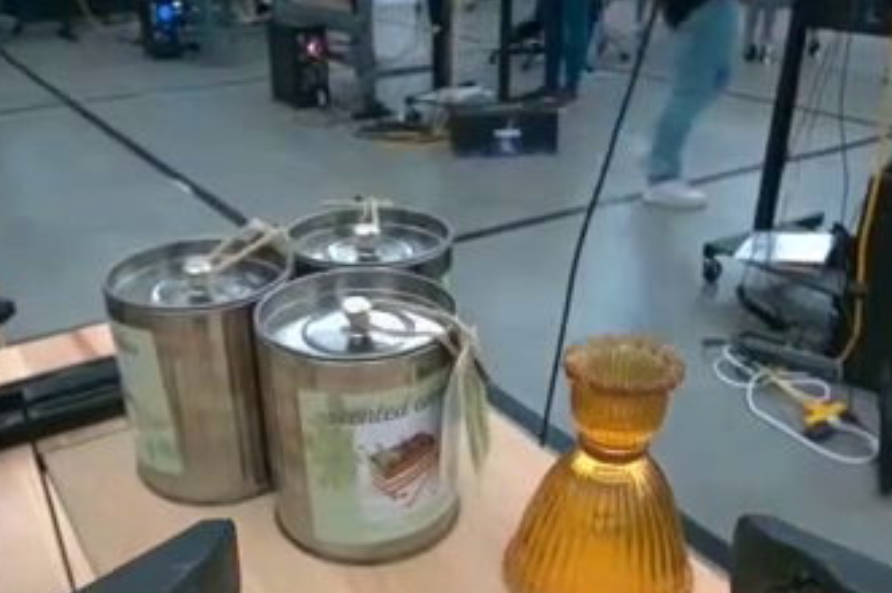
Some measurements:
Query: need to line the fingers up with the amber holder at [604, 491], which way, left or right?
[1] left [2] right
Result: [2]
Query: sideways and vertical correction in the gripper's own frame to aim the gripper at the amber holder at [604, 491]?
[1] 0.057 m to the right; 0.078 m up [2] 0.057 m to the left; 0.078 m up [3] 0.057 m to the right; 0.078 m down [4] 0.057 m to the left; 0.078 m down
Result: [3]
